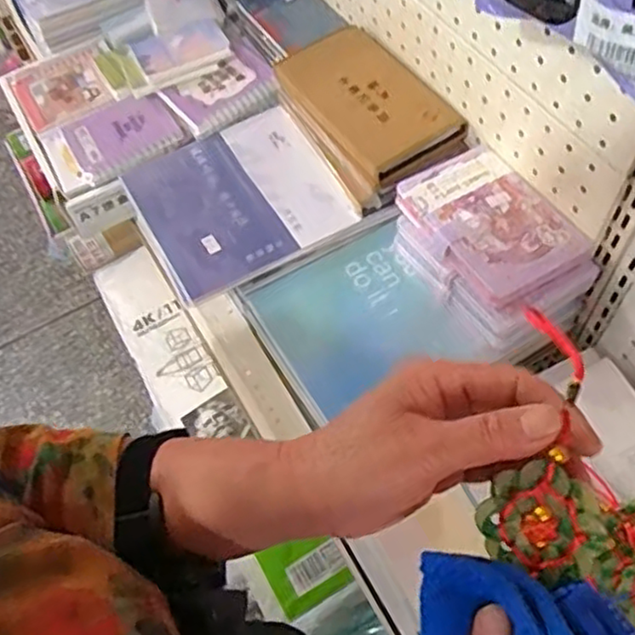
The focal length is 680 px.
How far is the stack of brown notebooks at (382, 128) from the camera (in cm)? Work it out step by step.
Edge pixels: (322, 38), (419, 171)
True span ≈ 16.2 cm
Apparent span = √((419 − 322)² + (171 − 38)²) = 165 px
Distance = focal length × true span ÷ apparent span = 680 × 16.2 ÷ 165 = 66.8 cm
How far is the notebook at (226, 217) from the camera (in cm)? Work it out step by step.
Edge pixels: (150, 246), (323, 160)
True span ≈ 19.6 cm
Apparent span = √((323 − 150)² + (246 − 160)²) = 193 px
Distance = focal length × true span ÷ apparent span = 680 × 19.6 ÷ 193 = 69.1 cm
